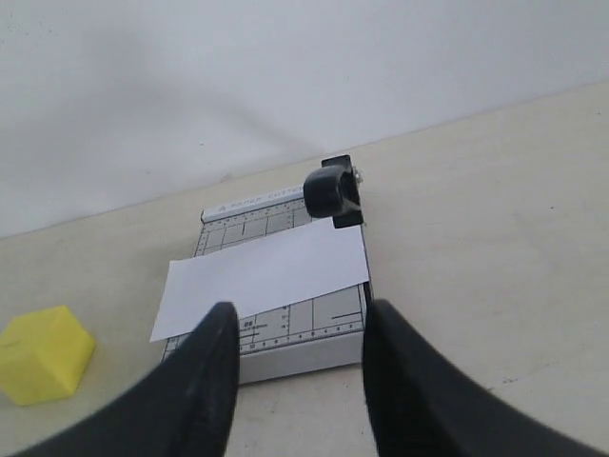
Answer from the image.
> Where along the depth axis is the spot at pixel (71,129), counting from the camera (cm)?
66.6 centimetres, roughly.
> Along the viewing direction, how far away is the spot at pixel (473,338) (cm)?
Maybe 36.6 centimetres.
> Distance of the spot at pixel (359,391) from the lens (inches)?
Approximately 14.1 inches.
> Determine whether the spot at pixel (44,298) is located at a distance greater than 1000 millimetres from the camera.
No.
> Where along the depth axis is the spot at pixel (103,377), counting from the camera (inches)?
It's roughly 18.0 inches from the lens.
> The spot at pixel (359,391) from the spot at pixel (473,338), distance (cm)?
I'd say 9.8 centimetres.
